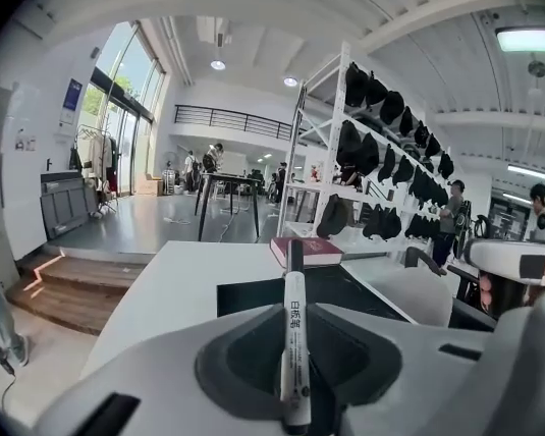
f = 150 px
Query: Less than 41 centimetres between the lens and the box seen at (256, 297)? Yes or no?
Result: Yes
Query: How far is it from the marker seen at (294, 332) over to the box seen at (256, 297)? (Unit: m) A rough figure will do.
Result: 0.18
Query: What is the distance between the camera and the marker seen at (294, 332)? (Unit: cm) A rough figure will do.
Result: 9
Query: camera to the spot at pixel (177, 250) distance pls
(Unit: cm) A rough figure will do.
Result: 45
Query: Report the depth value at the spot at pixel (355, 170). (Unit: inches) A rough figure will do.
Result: 32
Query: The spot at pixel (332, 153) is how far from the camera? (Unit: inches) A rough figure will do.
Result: 29
